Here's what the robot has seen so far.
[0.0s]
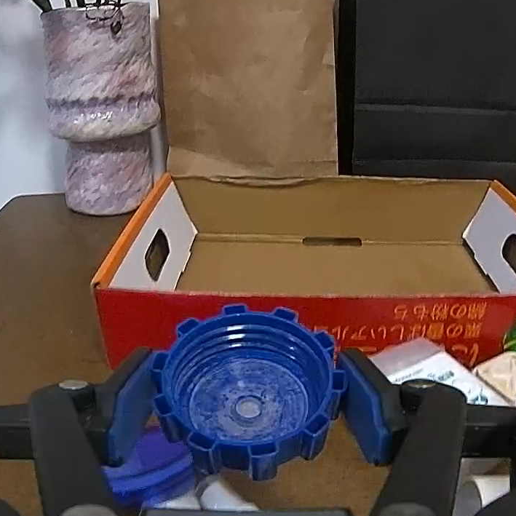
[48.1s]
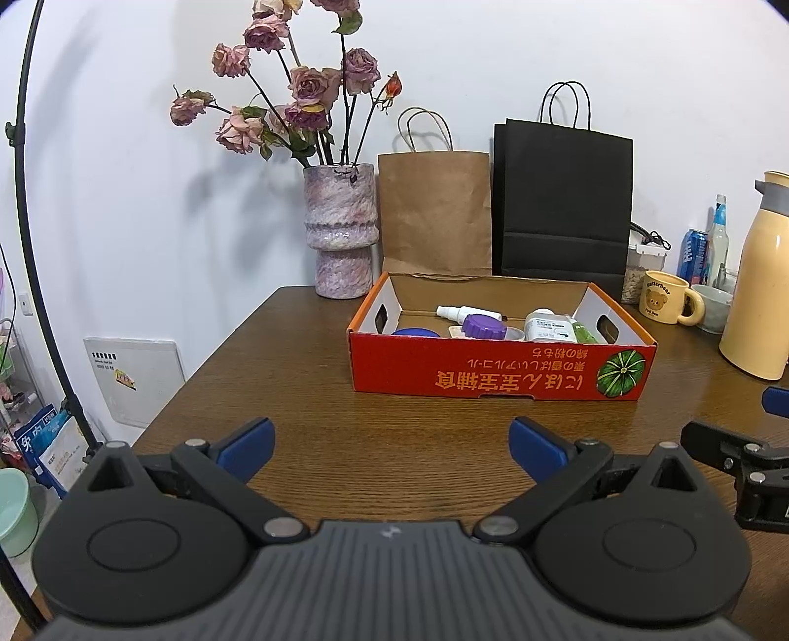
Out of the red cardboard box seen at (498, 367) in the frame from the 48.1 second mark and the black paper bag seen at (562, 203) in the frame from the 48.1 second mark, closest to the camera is the red cardboard box.
